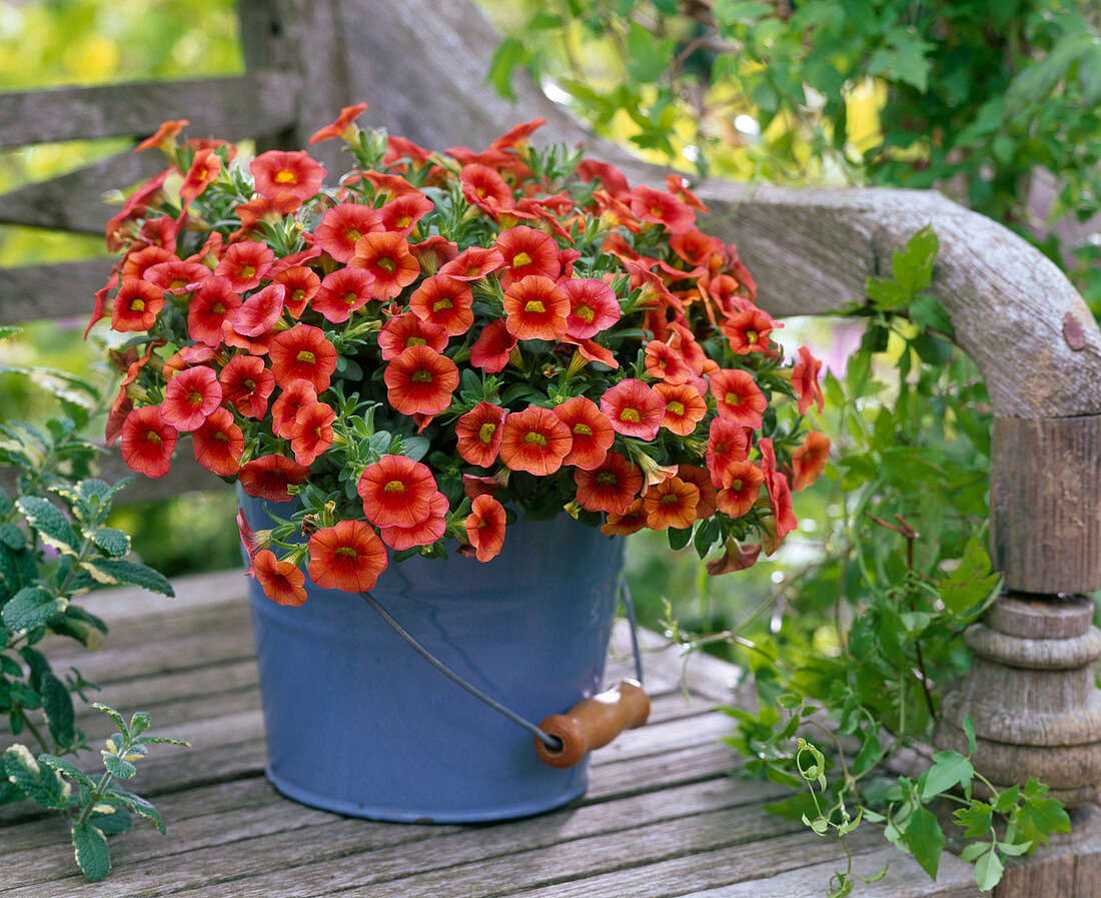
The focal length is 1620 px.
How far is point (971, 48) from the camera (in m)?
1.180
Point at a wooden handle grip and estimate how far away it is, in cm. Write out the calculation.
Location: (594, 723)
Edges: (538, 755), (646, 693)
Size in the image = √((646 − 538)² + (755 − 693)²) = 125 px
Real size ≈ 7.4 cm
Depth = focal length × real size / size in the image = 1620 × 7.4 / 125 = 95.9 cm
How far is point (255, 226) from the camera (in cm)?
93.4
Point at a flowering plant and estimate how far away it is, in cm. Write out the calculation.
Location: (450, 352)
Edges: (98, 297), (819, 407)
Size in the image = √((819 − 98)² + (407 − 297)²) = 729 px
Real size ≈ 40.0 cm
Depth = focal length × real size / size in the image = 1620 × 40.0 / 729 = 88.9 cm
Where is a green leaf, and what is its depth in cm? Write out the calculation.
Location: (129, 574)
Edges: (86, 563), (171, 585)
Size in the image = √((171 − 86)² + (585 − 563)²) = 88 px
Real size ≈ 5.1 cm
Depth = focal length × real size / size in the image = 1620 × 5.1 / 88 = 93.9 cm
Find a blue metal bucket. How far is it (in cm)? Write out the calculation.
Location: (408, 704)
Edges: (270, 751), (617, 595)
Size in the image = √((617 − 270)² + (751 − 595)²) = 380 px
Real size ≈ 22.5 cm
Depth = focal length × real size / size in the image = 1620 × 22.5 / 380 = 95.9 cm
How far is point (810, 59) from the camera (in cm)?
111.8
